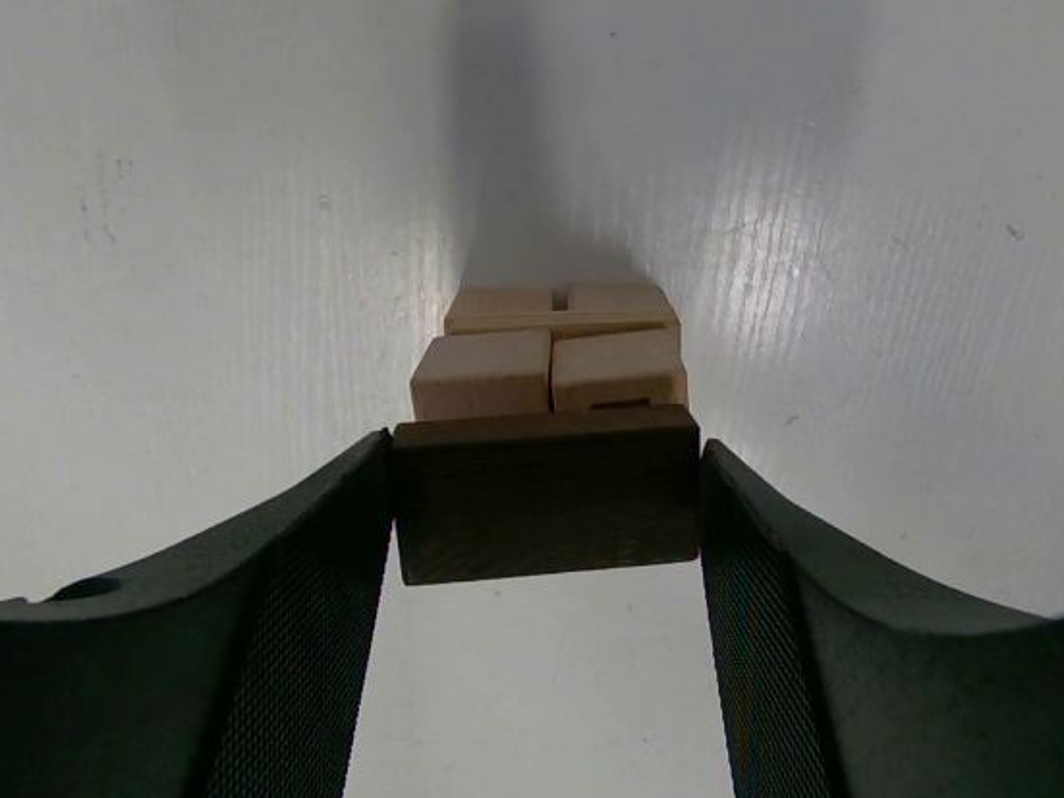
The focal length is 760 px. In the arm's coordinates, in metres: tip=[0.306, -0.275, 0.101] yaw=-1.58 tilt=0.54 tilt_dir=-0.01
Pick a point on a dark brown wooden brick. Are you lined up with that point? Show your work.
Dark brown wooden brick: at (545, 493)
Going straight down, the gripper lands at: (546, 452)
Offset right in the picture ≈ -0.001 m
Offset up in the picture ≈ -0.006 m
Picture right, in the arm's axes = (cos(yaw), sin(yaw)) = (cos(-1.58), sin(-1.58)) = (-0.009, -1.000)
Picture up, in the arm's axes = (-sin(yaw), cos(yaw)) = (1.000, -0.009)
Move = offset right * picture right + offset up * picture up = -0.001 * (-0.009, -1.000) + (-0.006) * (1.000, -0.009) = (-0.006, 0.001) m
Target = tip + move = (0.306, -0.275) + (-0.006, 0.001) = (0.300, -0.274) m
Length of the move = sqrt((-0.006)^2 + 0.001^2) = 0.006 m
Lined up (within 0.02 m)? 0.006 < 0.02, so yes
